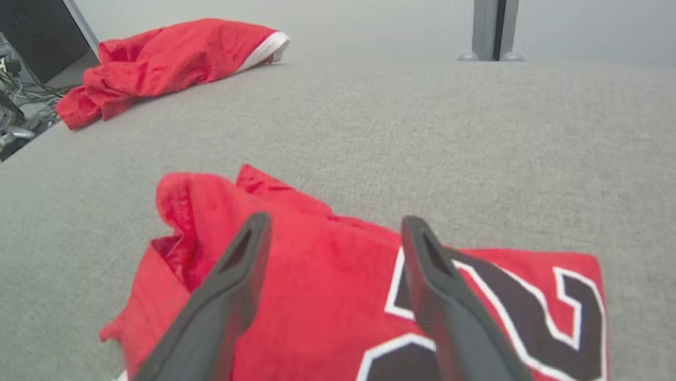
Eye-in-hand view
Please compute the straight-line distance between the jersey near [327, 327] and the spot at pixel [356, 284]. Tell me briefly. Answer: 1.8 cm
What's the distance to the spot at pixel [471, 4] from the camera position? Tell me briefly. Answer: Looks like 58.3 cm.
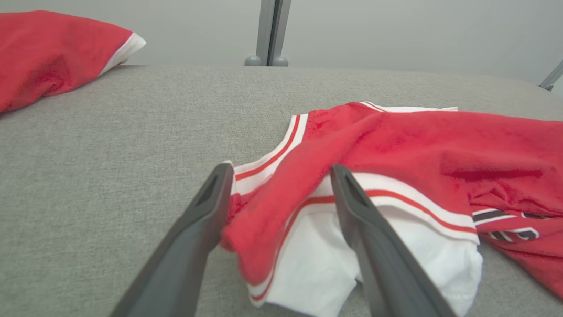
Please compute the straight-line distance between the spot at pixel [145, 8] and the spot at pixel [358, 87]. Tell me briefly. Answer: 45.5 cm
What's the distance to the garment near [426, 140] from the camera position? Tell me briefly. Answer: Looks like 16.6 cm.
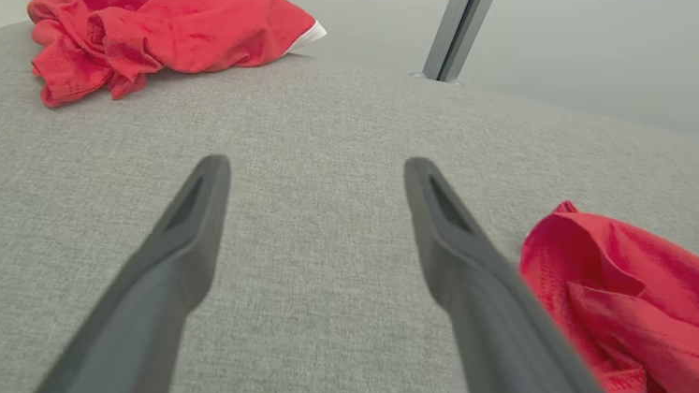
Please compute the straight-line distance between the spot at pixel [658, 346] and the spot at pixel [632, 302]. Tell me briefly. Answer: 2.0 cm
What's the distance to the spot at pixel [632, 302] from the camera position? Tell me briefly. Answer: Looks like 21.6 cm.
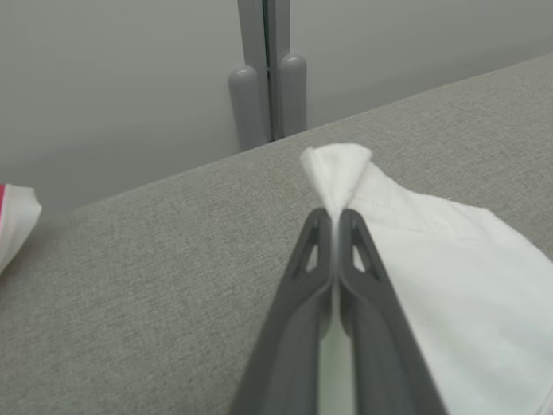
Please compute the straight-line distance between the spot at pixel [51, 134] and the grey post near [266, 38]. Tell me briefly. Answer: 27.9 cm
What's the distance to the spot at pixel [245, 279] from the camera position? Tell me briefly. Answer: Looks like 21.3 cm.
